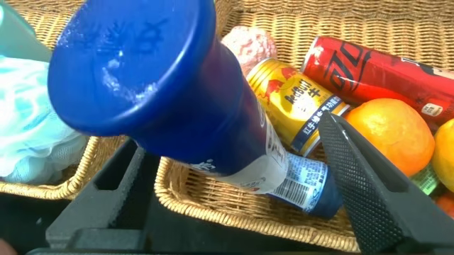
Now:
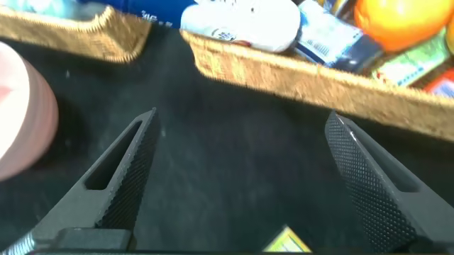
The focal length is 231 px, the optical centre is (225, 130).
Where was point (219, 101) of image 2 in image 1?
[207, 245]
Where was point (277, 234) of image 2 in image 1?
out of view
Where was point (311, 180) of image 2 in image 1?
out of view
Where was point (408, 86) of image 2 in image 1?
hidden
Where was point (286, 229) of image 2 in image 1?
out of view
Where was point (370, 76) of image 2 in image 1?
hidden
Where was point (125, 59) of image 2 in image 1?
hidden
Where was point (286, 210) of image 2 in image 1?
out of view
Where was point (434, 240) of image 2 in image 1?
on the gripper
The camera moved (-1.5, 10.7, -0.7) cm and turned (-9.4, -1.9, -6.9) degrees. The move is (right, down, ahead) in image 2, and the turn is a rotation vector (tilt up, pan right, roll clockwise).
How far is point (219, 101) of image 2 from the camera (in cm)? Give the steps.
Same point in image 1: (207, 245)
Lens distortion: small
With the camera's turn undone = (207, 245) rotated by (9.4, 1.9, 6.9) degrees = (205, 198)
Shift in y = 198 - 101 = 97 px
Pixels from centre = 198 - 130 = 68 px
Depth = (focal length * move down - pixels from centre * move ahead) / shift = (231 * 10.7 - 68 * (-0.7)) / 97 = (2471.7 - (-47.6)) / 97 = 2519.3 / 97 = 26.0 cm
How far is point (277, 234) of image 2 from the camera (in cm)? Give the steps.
Same point in image 1: out of view, so can't triangulate
Depth by eye: about 22.0 cm
